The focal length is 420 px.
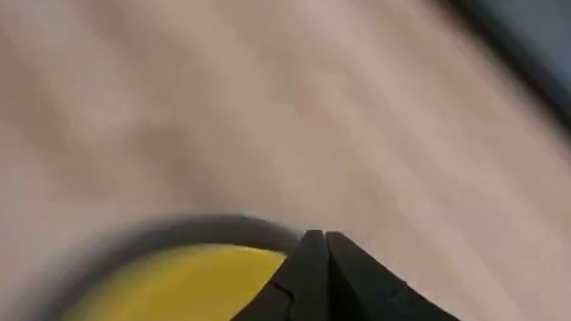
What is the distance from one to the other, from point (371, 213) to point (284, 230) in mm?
57

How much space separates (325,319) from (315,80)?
0.237m

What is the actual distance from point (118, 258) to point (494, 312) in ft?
0.714

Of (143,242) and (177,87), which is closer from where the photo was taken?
(143,242)

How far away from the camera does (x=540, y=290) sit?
25.8 cm

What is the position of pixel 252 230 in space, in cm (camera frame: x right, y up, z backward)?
(-1.9, -3.9, -23.2)

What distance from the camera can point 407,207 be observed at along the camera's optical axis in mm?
262

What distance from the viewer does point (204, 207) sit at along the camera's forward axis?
23.2 centimetres

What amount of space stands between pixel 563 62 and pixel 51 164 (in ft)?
1.367

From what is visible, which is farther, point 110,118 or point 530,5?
point 530,5

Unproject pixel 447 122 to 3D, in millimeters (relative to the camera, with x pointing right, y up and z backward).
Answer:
(117, 27, -299)

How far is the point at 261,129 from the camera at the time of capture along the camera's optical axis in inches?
10.28

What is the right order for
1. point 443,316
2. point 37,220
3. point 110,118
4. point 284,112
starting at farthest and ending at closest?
1. point 284,112
2. point 110,118
3. point 37,220
4. point 443,316

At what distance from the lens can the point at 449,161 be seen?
28.5cm

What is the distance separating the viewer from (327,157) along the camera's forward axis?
0.264 meters

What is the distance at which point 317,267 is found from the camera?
0.264ft

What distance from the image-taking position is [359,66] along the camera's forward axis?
30.2 cm

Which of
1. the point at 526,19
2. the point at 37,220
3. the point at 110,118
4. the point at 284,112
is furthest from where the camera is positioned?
the point at 526,19

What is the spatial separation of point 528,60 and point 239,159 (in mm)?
252

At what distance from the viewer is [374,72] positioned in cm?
30.3

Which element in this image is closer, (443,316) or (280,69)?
(443,316)

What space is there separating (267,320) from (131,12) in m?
0.266

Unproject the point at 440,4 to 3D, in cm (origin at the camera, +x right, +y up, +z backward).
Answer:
(13.2, 13.2, -35.4)
